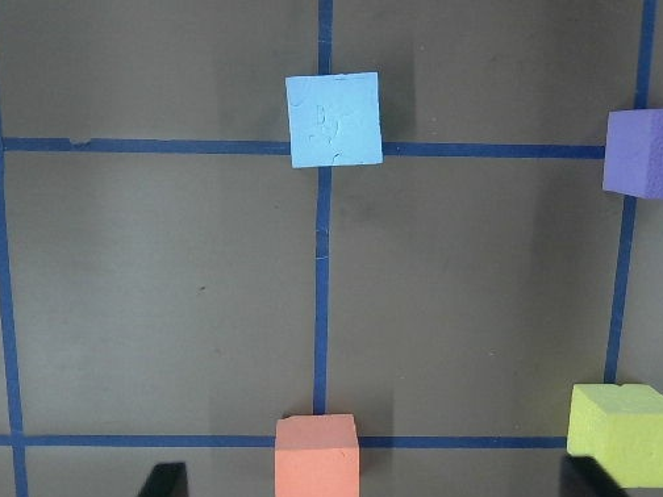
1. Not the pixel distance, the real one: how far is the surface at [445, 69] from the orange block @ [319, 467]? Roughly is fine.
31 cm
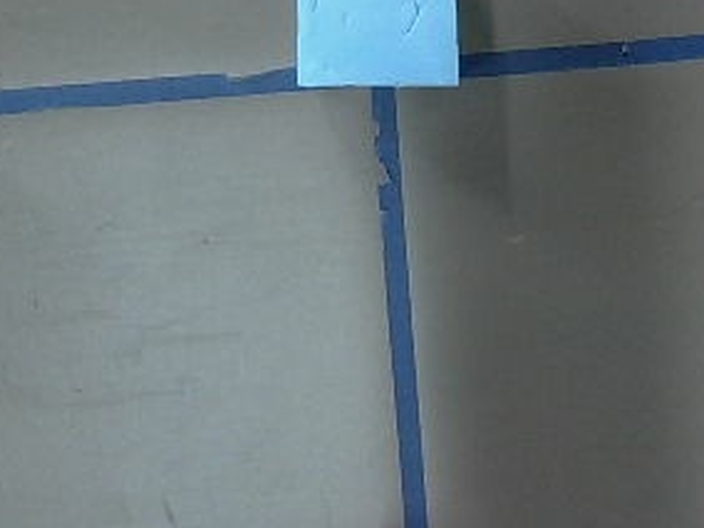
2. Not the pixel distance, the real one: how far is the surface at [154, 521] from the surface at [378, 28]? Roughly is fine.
24 cm
